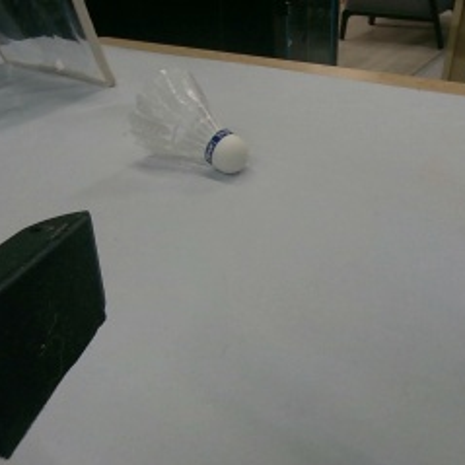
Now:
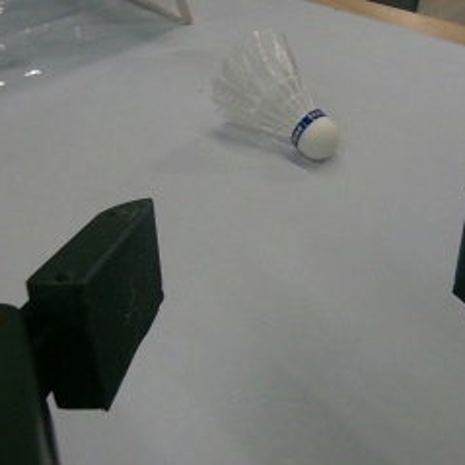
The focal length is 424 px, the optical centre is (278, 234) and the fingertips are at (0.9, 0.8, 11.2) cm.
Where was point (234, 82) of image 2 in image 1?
[148, 114]
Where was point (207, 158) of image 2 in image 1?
[131, 183]
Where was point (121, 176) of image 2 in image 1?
[48, 206]
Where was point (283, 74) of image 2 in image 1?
[191, 103]
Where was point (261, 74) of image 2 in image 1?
[172, 105]
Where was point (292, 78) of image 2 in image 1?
[201, 106]
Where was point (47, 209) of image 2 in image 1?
out of view
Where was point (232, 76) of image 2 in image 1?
[146, 109]
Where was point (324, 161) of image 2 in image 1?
[238, 173]
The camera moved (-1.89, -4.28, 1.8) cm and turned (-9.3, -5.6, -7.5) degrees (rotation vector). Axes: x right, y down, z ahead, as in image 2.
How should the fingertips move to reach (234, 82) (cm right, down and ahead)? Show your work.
In image 1: (148, 114)
Lens distortion: small
Without the rotation = (148, 114) rotated by (9.3, 5.6, 7.5) degrees = (207, 25)
Disparity in y = 25 - 82 = -57 px
Pixels from centre = 25 - 234 = -209 px
Depth = (focal length · move down - pixels from centre · move ahead) / disparity = (424 · (-4.28) - (-209) · 1.8) / (-57) = (-1814.72 - (-376.2)) / (-57) = -1438.52 / (-57) = 25.2 cm
Right of the camera = (x - centre x) · depth / focal length = (234 - 278) · 25.2 / 424 = -2.6 cm
Down from the camera = (y - centre y) · depth / focal length = (82 - 234) · 25.2 / 424 = -9.0 cm
From the fingertips = (right, down, depth) - fingertips = (-2.6, -9.0, 25.2) - (0.9, 0.8, 11.2) = (-3.5, -9.8, 14.0) cm
Between the fingers? no
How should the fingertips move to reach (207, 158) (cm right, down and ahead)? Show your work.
In image 1: (131, 183)
Lens distortion: small
Without the rotation = (131, 183) rotated by (9.3, 5.6, 7.5) degrees = (184, 97)
Disparity in y = 97 - 158 = -61 px
Pixels from centre = 97 - 234 = -137 px
Depth = (focal length · move down - pixels from centre · move ahead) / disparity = (424 · (-4.28) - (-137) · 1.8) / (-61) = (-1814.72 - (-246.6)) / (-61) = -1568.12 / (-61) = 25.7 cm
Right of the camera = (x - centre x) · depth / focal length = (207 - 278) · 25.7 / 424 = -4.3 cm
Down from the camera = (y - centre y) · depth / focal length = (158 - 234) · 25.7 / 424 = -4.6 cm
From the fingertips = (right, down, depth) - fingertips = (-4.3, -4.6, 25.7) - (0.9, 0.8, 11.2) = (-5.2, -5.4, 14.5) cm
Between the fingers? no
